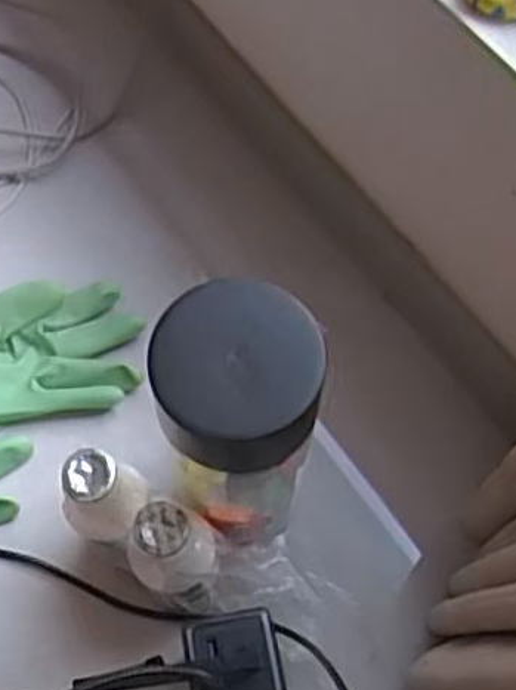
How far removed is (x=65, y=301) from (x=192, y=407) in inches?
11.71

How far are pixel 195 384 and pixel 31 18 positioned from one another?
536mm

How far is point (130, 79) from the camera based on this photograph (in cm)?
75.9

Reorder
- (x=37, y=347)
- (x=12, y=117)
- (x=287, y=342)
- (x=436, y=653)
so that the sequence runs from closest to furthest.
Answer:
(x=287, y=342) → (x=436, y=653) → (x=37, y=347) → (x=12, y=117)

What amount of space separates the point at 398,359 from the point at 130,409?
21.2 cm

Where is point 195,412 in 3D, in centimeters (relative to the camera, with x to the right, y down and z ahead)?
(-2.8, 3.1, 39.6)

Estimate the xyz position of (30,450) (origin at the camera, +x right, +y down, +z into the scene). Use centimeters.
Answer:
(-16.4, 7.6, 62.6)

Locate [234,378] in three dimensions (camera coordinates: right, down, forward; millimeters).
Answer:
(-11, 15, 405)

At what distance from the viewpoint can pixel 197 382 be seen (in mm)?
401

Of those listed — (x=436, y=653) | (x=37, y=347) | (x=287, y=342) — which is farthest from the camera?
(x=37, y=347)

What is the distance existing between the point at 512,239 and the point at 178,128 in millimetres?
316

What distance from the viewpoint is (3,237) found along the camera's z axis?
70.9 centimetres

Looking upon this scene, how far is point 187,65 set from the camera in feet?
2.425

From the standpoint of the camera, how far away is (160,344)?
1.340 feet

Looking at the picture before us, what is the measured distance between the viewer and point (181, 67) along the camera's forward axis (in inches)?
29.19

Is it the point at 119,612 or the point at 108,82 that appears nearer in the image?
the point at 119,612

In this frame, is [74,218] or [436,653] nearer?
[436,653]

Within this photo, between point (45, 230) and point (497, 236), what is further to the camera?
point (45, 230)

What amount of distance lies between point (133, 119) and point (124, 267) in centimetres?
14.0

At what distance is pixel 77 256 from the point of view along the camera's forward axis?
0.710m

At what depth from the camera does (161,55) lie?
2.465ft

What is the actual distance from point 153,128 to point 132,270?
5.16 inches

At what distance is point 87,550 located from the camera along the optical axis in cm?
59.5
